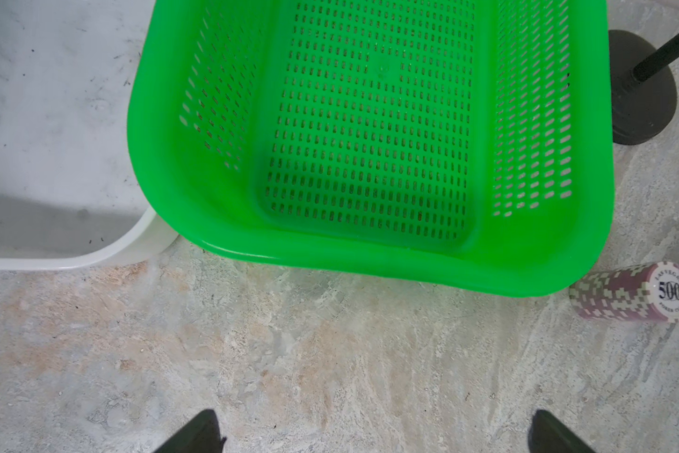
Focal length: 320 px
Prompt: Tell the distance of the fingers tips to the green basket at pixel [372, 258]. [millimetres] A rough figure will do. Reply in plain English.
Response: I'd put it at 79 mm.

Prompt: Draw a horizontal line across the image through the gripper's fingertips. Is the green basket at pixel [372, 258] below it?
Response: No.

